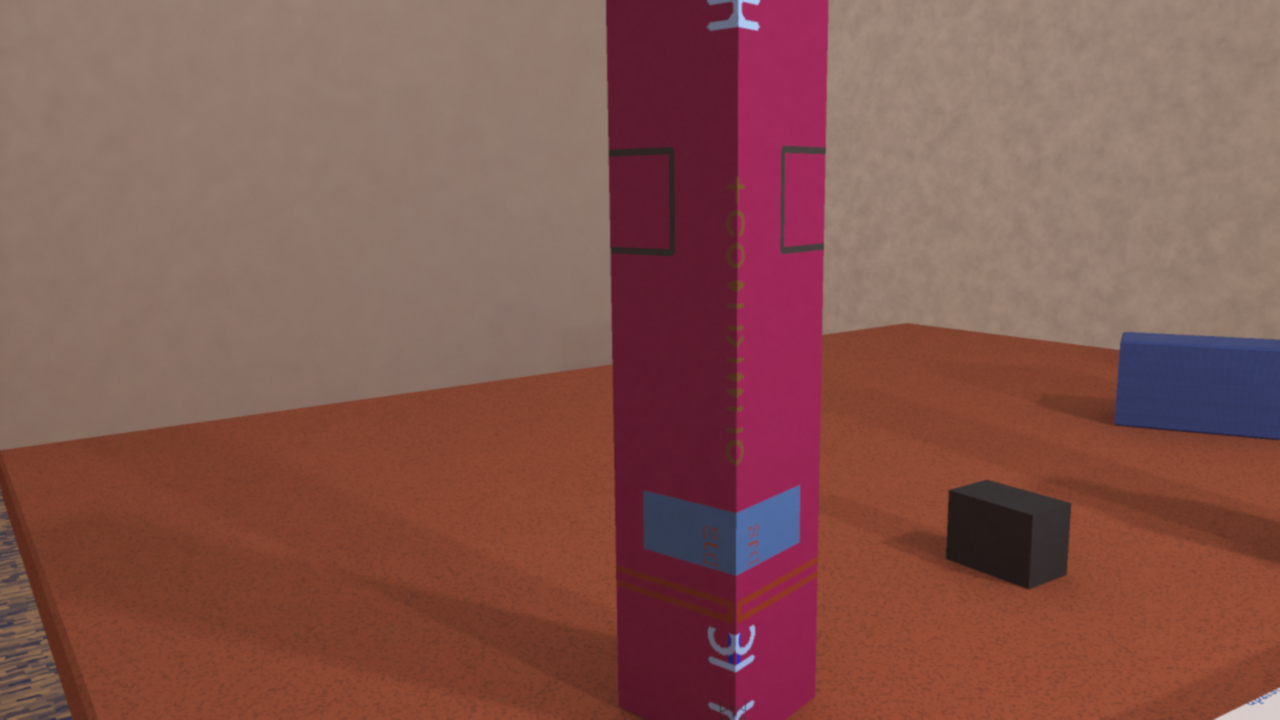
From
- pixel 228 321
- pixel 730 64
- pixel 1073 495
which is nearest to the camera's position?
pixel 730 64

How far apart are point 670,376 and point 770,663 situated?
0.083 metres

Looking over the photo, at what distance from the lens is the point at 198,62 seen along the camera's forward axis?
2909 mm

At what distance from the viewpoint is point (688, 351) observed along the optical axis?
248mm

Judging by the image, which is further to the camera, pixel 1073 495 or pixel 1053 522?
pixel 1073 495

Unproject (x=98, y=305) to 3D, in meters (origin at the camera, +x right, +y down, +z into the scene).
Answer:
(-1.554, -0.156, 2.827)

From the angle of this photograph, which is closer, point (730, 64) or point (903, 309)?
point (730, 64)

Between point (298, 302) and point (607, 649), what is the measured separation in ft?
10.103

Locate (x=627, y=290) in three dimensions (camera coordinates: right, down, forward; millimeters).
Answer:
(-3, -18, 259)

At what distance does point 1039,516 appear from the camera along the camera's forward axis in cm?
36.0

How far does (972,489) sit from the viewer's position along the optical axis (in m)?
0.388

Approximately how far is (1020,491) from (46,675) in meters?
1.773

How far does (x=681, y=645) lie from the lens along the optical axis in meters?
0.264

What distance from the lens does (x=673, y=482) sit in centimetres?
25.8

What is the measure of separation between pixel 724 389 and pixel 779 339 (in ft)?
0.072

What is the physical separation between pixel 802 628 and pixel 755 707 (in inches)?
1.07

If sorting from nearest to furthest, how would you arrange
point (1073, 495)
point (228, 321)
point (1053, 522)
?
point (1053, 522)
point (1073, 495)
point (228, 321)

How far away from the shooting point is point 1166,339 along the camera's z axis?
59.5cm

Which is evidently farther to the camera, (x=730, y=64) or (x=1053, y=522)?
(x=1053, y=522)

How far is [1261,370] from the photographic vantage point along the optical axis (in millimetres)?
562

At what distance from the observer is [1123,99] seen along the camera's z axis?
2.989 meters

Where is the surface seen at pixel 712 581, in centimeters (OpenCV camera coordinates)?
(1.9, 5.7, 25.4)

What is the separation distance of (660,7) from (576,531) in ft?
0.826
